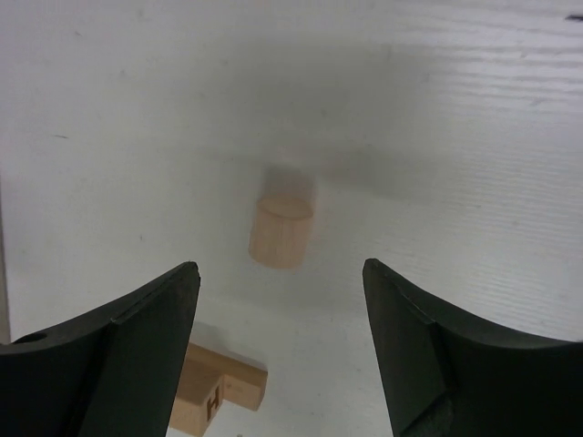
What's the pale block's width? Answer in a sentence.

The pale block measures 3.1 cm across.

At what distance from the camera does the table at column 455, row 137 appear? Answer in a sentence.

The depth of the table is 16.3 cm.

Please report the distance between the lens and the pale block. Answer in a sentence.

In this image, the depth of the pale block is roughly 18.3 cm.

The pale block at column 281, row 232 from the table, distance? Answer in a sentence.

Between the pale block and the table, the distance is 9.4 cm.

